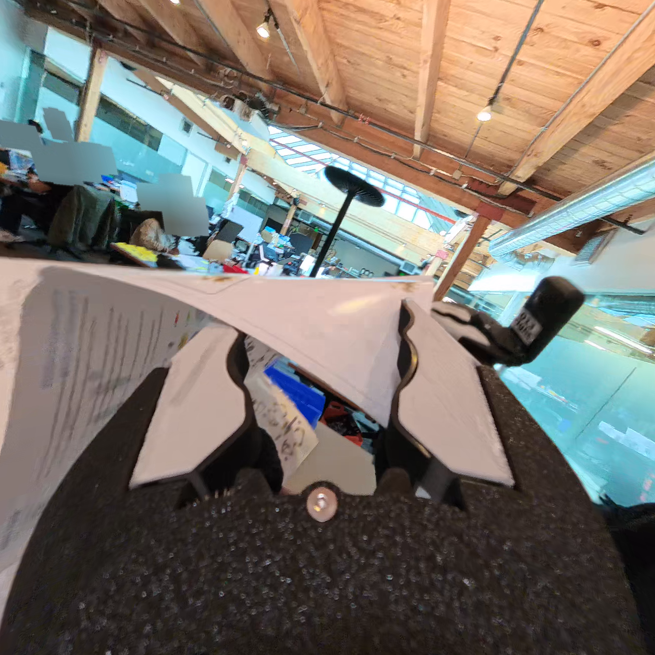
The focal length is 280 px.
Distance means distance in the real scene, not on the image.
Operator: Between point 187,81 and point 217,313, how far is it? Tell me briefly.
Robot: About 6.54 meters.
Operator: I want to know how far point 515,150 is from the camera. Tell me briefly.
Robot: Close to 3.17 meters.
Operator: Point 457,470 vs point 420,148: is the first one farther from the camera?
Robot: no
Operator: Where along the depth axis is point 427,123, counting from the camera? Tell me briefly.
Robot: About 3.29 meters.
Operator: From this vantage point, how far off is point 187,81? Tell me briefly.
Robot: Roughly 4.63 meters.
